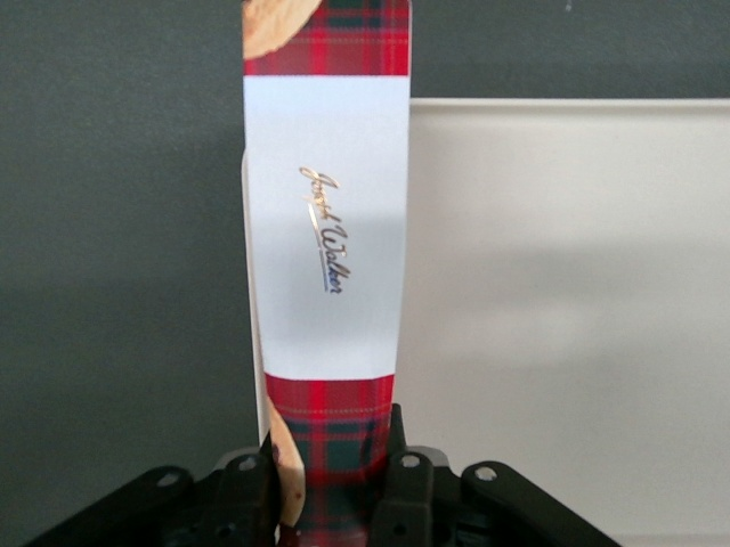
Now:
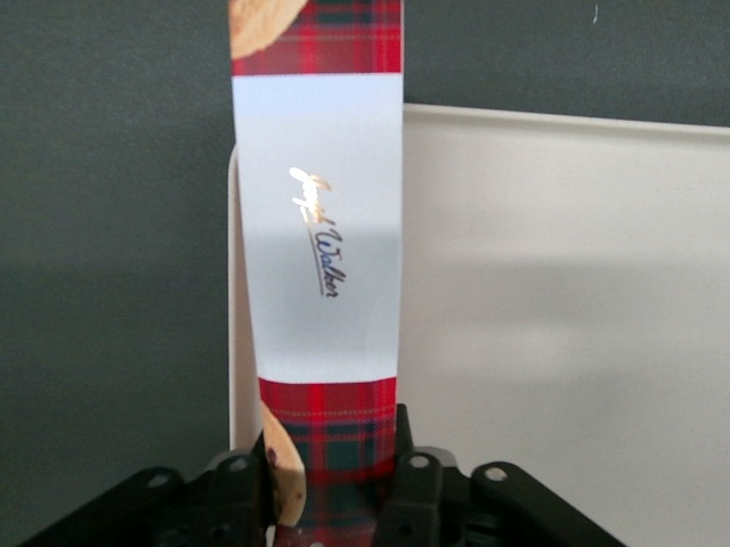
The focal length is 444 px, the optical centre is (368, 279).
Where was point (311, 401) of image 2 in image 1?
moved
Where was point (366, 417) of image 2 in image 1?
moved
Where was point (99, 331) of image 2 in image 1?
[135, 323]
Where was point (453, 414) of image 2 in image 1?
[460, 381]
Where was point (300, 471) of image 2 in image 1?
moved
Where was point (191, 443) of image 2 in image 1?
[222, 421]
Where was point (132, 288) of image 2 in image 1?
[162, 283]
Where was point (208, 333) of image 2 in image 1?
[231, 319]
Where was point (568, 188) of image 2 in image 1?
[554, 166]
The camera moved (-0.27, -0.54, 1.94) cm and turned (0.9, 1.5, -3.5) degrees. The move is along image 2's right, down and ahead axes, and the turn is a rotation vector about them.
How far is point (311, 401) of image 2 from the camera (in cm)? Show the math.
In image 1: it moved, so can't triangulate
Depth ≈ 11.7 cm
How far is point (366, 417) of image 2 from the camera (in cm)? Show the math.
In image 1: it moved, so can't triangulate
Depth ≈ 11.7 cm
